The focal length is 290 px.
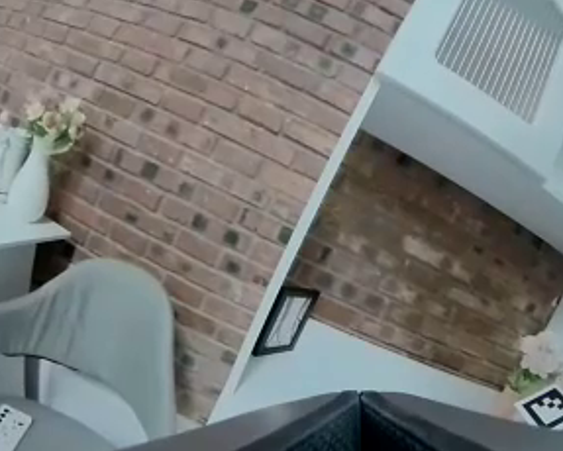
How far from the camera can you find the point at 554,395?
8.51 inches

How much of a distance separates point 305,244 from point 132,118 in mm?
545

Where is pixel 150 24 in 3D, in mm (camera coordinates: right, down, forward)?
(-372, -532, 722)

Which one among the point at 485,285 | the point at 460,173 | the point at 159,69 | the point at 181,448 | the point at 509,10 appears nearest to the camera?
the point at 181,448

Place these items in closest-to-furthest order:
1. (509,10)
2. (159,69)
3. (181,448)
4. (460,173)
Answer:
(181,448)
(509,10)
(460,173)
(159,69)

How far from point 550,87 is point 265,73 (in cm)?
59.6

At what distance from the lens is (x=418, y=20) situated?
337mm

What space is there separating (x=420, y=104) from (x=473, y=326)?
0.633m

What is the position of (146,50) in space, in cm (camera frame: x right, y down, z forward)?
(-37.0, -45.6, 72.7)

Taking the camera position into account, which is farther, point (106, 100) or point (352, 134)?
point (106, 100)

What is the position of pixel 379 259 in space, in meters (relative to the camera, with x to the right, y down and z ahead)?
(0.235, 0.083, 0.686)

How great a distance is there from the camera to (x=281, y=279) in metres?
0.402

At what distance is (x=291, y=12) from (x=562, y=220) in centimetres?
77.4

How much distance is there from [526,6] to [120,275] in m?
0.934

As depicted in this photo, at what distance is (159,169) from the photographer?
740 mm

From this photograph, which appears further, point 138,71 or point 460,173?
point 138,71

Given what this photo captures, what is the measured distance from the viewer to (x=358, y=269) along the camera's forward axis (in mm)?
694

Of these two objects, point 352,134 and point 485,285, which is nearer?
point 352,134

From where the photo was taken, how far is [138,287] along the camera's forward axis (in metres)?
0.640

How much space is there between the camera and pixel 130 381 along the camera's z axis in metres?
0.585

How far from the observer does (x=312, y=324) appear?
641mm

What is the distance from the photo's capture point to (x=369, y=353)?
62.6 centimetres

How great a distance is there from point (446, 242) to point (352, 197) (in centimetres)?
26.7
